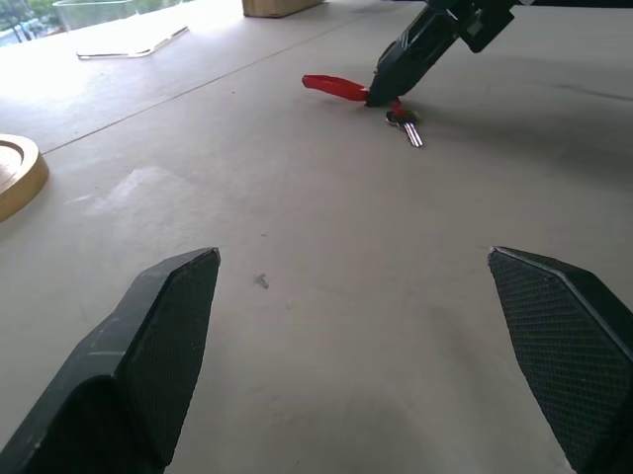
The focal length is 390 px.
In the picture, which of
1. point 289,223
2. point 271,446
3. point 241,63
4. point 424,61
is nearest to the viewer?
point 271,446

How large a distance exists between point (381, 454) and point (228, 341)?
0.182 ft

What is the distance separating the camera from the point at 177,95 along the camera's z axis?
30.6cm

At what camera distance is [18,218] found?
0.613 ft

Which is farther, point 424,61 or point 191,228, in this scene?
point 424,61

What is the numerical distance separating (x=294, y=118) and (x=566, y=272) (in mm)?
208

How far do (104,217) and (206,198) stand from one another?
4.7 cm

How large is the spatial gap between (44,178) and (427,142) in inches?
8.42

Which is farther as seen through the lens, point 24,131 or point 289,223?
point 24,131

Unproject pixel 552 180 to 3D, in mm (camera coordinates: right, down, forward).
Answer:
(113, -27, 185)

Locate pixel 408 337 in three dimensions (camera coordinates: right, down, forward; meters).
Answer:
(0.029, 0.031, 0.122)

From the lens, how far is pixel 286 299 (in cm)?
13.7

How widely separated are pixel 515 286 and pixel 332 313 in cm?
6.0

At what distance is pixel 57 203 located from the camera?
7.61 inches

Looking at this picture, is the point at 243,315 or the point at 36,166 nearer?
the point at 243,315

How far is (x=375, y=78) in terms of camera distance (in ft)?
0.864

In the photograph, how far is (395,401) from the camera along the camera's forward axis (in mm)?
107

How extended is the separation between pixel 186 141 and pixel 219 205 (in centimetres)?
7.8

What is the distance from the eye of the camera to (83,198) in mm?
195

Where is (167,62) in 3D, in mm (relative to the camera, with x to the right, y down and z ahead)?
(-147, -174, 384)

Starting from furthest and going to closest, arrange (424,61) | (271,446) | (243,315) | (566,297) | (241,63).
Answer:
1. (241,63)
2. (424,61)
3. (243,315)
4. (271,446)
5. (566,297)

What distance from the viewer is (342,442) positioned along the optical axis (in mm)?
99

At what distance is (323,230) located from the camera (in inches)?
6.53
